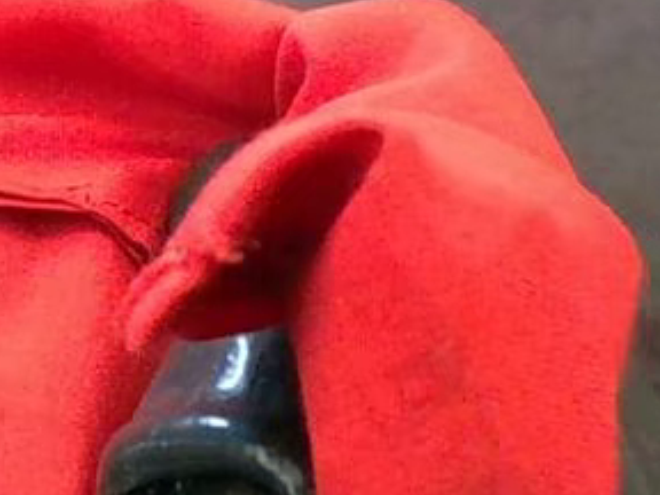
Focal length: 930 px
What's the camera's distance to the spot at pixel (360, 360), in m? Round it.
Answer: roughly 0.06 meters
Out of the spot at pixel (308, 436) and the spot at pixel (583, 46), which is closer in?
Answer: the spot at pixel (308, 436)
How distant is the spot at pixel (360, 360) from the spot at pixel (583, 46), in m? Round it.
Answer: roughly 0.50 meters
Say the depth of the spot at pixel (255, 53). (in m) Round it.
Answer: roughly 0.09 meters
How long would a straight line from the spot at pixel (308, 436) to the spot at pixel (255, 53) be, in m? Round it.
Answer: roughly 0.04 meters
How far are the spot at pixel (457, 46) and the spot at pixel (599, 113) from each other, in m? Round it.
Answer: roughly 0.44 meters
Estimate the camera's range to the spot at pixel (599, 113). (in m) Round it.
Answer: roughly 0.50 meters
